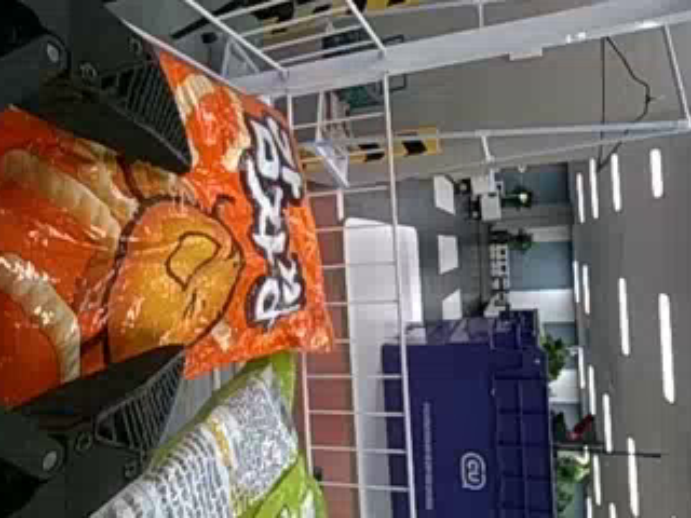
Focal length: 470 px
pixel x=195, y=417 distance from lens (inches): 9.4
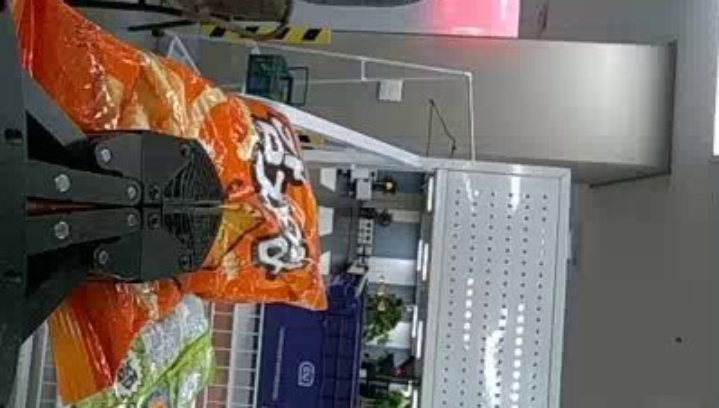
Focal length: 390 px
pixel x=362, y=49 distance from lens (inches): 91.1
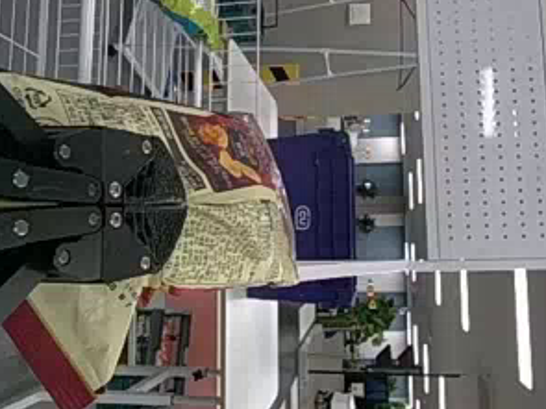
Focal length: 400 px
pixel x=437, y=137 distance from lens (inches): 21.9
